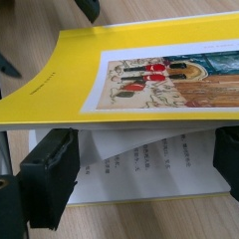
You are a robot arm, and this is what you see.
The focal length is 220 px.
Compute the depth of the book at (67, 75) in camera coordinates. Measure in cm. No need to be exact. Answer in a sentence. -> The camera sees the book at (67, 75) at a depth of 14 centimetres.
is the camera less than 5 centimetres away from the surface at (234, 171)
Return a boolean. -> false
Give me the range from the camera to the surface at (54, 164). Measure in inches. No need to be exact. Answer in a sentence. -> Looking through the camera, the surface at (54, 164) is about 3 inches away.
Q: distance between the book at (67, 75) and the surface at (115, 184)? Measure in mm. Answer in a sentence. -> The real-world distance between the book at (67, 75) and the surface at (115, 184) is approximately 78 millimetres.
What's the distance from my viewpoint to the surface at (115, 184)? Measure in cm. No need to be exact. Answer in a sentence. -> The camera sees the surface at (115, 184) at a depth of 15 centimetres.
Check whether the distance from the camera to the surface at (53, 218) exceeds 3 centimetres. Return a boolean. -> true
